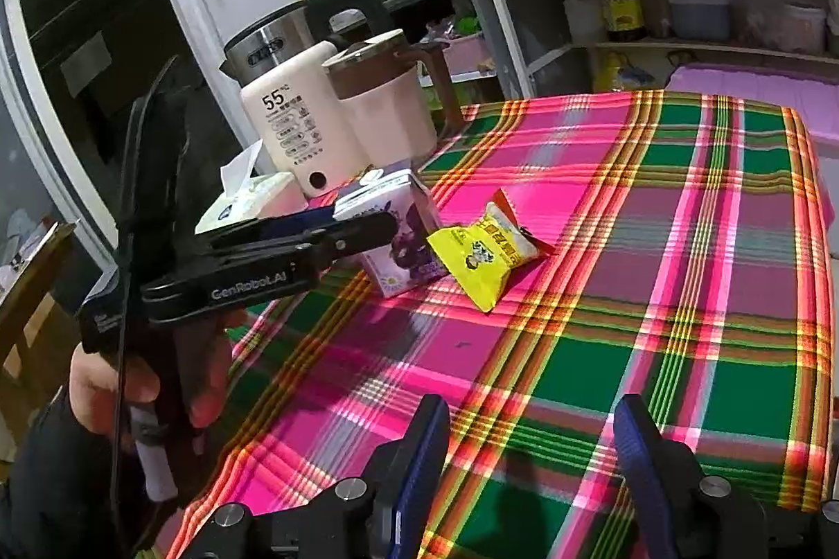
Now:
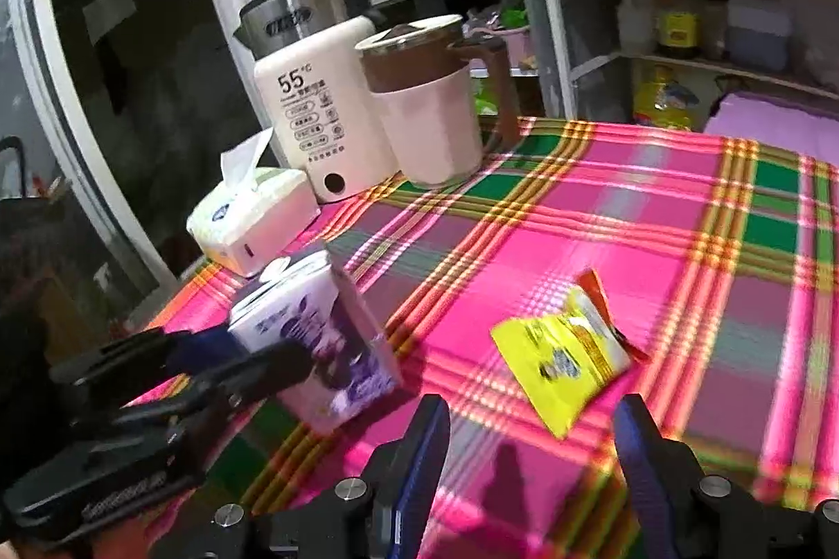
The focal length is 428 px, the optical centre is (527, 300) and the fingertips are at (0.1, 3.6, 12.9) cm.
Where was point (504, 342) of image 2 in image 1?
[438, 245]
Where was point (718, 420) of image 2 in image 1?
[611, 285]
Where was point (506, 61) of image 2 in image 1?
[442, 60]
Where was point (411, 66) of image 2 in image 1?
[367, 74]
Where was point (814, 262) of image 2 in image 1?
[706, 170]
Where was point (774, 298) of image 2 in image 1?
[667, 199]
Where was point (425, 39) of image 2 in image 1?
[375, 51]
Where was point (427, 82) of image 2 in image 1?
[381, 85]
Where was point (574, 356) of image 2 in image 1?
[487, 246]
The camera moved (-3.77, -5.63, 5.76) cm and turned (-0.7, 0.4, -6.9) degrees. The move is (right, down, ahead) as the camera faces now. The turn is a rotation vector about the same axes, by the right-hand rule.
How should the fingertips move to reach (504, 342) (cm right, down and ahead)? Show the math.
In image 1: (438, 245)
Lens distortion: small
With the camera's turn undone = (438, 245) rotated by (0.7, -0.4, 6.9) degrees = (442, 229)
Parallax in y = 229 - 342 = -113 px
Pixels from centre = 229 - 300 = -71 px
Depth = (focal length * move down - pixels from centre * move ahead) / parallax = (428 * (-5.63) - (-71) * 5.76) / (-113) = (-2409.64 - (-408.96)) / (-113) = -2000.68 / (-113) = 17.7 cm
Right of the camera = (x - centre x) * depth / focal length = (504 - 527) * 17.7 / 428 = -1.0 cm
Down from the camera = (y - centre y) * depth / focal length = (342 - 300) * 17.7 / 428 = 1.7 cm
Offset = (right, down, depth) - fingertips = (-1.0, 1.7, 17.7) - (0.1, 3.6, 12.9) = (-1.1, -1.9, 4.8) cm
Would closing now pinch that exact spot? no
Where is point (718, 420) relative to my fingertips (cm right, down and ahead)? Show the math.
In image 1: (611, 285)
Lens distortion: too large to triangulate
Depth: about 16.3 cm
Right of the camera: about 8.1 cm
Down from the camera: about 5.0 cm
Offset = (right, down, depth) - fingertips = (8.1, 5.0, 16.3) - (0.1, 3.6, 12.9) = (8.0, 1.4, 3.4) cm
Would closing now pinch that exact spot? no
